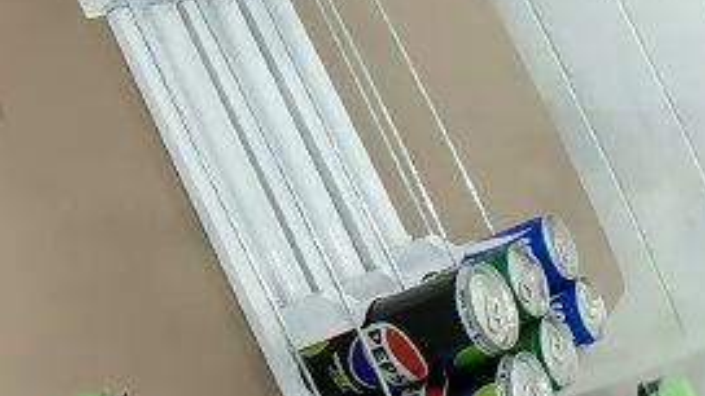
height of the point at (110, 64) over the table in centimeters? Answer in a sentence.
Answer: Its height is 0.0 cm.
